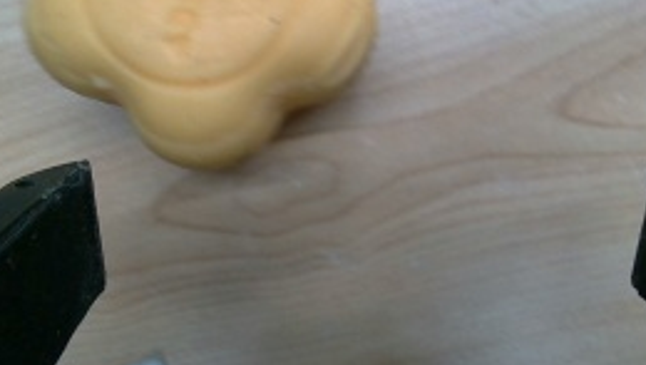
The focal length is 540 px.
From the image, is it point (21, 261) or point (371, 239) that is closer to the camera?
point (21, 261)

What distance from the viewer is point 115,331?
132 mm

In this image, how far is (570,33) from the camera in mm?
124

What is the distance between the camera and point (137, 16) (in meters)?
0.09

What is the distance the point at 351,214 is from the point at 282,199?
17mm

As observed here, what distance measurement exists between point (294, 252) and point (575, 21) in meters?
0.08

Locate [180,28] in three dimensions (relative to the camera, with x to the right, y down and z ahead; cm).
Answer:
(-2.4, -2.6, 9.1)

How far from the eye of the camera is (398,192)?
128 millimetres

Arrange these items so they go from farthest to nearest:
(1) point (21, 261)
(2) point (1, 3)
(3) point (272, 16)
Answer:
(2) point (1, 3) > (3) point (272, 16) > (1) point (21, 261)

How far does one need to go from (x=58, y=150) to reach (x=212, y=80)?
0.06 meters

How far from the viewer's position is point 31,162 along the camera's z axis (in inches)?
5.04

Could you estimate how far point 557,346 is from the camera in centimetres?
13.1

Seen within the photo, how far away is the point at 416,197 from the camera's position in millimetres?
128

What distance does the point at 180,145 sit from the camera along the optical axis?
0.312ft

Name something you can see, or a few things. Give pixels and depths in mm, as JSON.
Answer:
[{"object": "orange soap", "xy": [200, 6], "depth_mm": 90}]

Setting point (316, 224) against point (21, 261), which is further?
point (316, 224)

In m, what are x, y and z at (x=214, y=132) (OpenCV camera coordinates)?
(-0.019, -0.009, 0.095)
